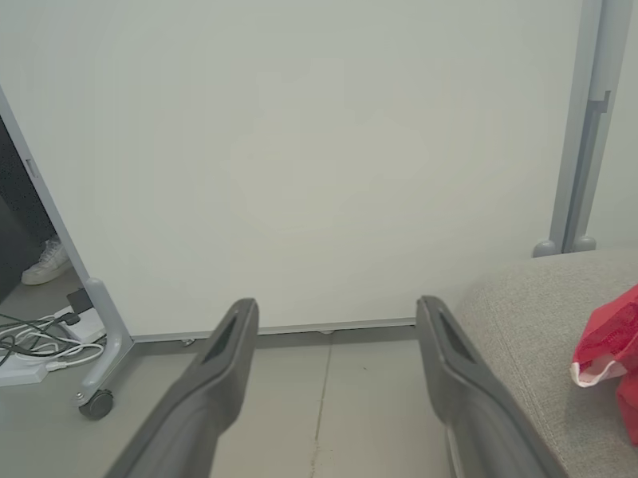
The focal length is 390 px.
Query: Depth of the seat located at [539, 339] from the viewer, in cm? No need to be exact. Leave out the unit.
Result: 36
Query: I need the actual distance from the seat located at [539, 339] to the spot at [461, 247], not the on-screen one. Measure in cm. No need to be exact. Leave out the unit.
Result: 43
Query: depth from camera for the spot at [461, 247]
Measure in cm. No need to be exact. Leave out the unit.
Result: 78
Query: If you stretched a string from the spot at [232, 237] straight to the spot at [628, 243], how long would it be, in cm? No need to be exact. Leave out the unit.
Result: 79
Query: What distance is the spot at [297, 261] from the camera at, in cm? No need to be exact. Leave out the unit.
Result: 82
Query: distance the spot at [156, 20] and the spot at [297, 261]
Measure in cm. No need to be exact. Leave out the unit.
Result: 48
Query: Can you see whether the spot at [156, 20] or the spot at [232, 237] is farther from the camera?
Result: spot at [232, 237]
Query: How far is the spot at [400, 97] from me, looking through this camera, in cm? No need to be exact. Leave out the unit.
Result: 67
